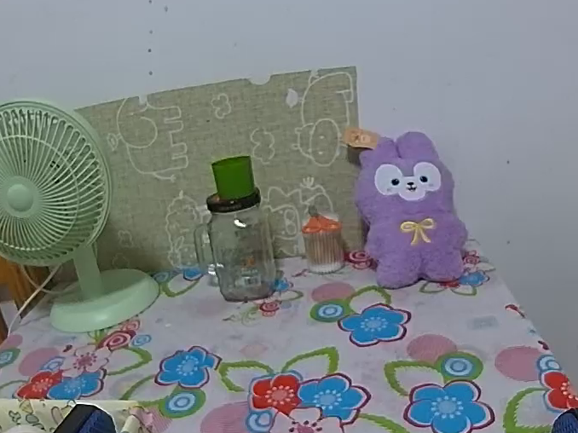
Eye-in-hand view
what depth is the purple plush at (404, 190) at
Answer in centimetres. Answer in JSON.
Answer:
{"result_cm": 68.5}
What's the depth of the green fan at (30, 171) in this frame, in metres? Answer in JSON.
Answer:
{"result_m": 0.532}
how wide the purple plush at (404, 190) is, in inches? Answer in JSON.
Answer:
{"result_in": 4.6}
